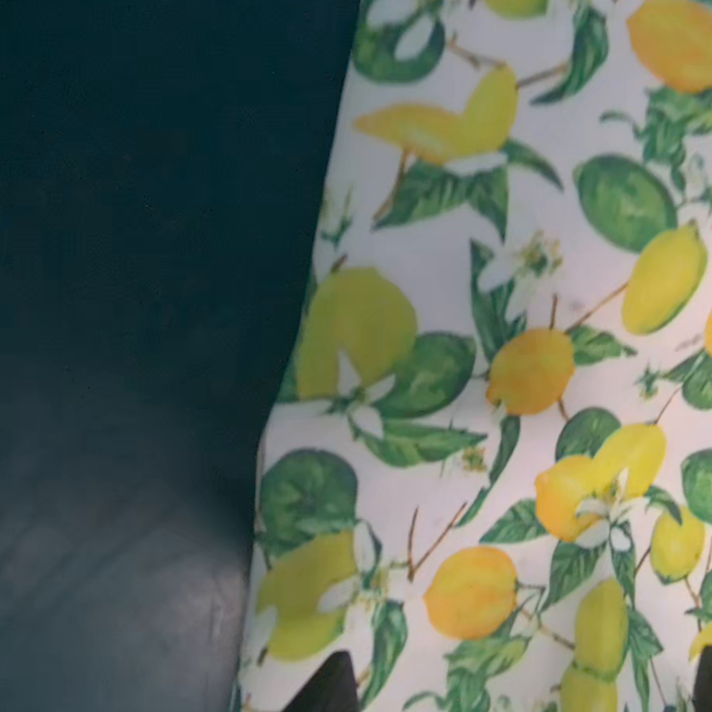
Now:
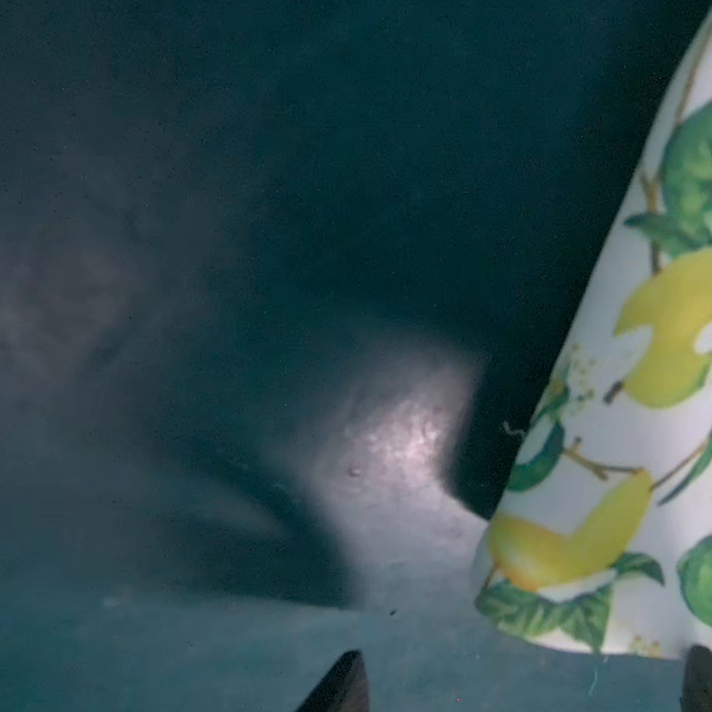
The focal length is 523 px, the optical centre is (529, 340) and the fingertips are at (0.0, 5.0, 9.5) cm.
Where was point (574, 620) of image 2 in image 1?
out of view
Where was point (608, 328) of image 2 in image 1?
[253, 613]
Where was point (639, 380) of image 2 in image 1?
[277, 643]
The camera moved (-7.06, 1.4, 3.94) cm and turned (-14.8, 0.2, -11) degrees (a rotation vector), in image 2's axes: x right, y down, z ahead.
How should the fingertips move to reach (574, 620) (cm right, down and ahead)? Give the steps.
In image 1: out of view, so can't triangulate
Estimated depth ≈ 8.8 cm
Right of the camera ≈ 0.8 cm
Down from the camera ≈ 4.4 cm
From the fingertips = (right, down, depth) − fingertips = (0.8, 4.4, 8.8) − (0.0, 5.0, 9.5) = (0.8, -0.6, -0.7) cm
If I closed now, would that point be between the fingertips? yes
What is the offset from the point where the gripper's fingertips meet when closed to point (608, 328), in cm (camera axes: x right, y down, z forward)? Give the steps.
In image 1: (253, 613)
Lens distortion: small
With the camera's turn undone = (253, 613) rotated by (14.8, -0.2, 11) degrees = (242, 408)
Parallax in x = 242 − 608 = -366 px
Pixels from centre = 242 − 529 = -287 px
Depth = (focal length × move right − pixels from centre × move ahead) ÷ parallax = (523 × (-7.06) − (-287) × 3.94) ÷ (-366) = (-3692.38 − (-1130.78)) ÷ (-366) = -2561.6 ÷ (-366) = 7.0 cm
Right of the camera = (x − centre x) × depth ÷ focal length = (608 − 529) × 7.0 ÷ 523 = 1.1 cm
Down from the camera = (y − centre y) × depth ÷ focal length = (328 − 340) × 7.0 ÷ 523 = -0.2 cm
From the fingertips = (right, down, depth) − fingertips = (1.1, -0.2, 7.0) − (0.0, 5.0, 9.5) = (1.1, -5.2, -2.5) cm
If I closed now, would that point be between the fingertips? no
